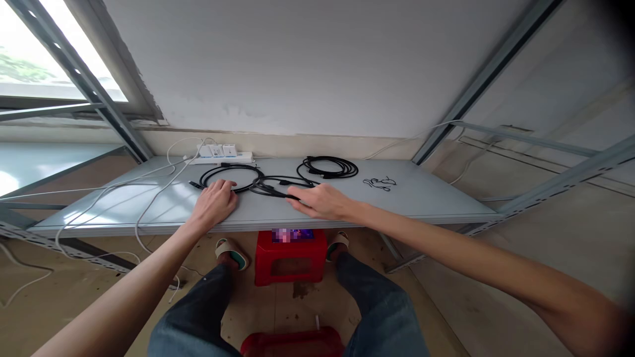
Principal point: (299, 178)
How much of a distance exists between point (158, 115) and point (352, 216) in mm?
722

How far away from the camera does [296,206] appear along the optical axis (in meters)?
0.273

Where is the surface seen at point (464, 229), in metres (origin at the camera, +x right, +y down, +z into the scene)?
(0.557, 0.229, 0.531)

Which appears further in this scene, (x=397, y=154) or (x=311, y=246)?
(x=397, y=154)

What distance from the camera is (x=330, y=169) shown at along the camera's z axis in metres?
0.572

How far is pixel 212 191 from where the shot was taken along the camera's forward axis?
0.359m

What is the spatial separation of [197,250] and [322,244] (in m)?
0.861

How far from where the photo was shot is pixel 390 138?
651mm

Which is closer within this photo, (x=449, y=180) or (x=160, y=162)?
(x=160, y=162)

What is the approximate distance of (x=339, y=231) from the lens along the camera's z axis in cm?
104.0

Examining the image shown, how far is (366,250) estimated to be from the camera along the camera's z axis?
1.071 meters

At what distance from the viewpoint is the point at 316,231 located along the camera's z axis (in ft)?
2.097

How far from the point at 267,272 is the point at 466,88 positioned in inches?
45.89

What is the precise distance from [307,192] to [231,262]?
905mm

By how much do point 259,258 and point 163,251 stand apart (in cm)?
46.6

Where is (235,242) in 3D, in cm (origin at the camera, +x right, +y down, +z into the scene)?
(-40.1, 54.1, 98.8)

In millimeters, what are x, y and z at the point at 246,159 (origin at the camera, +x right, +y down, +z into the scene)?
(-198, -93, 593)

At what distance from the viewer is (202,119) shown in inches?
21.43

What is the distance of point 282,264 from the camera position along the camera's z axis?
3.031 ft

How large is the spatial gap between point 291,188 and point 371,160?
1.893ft
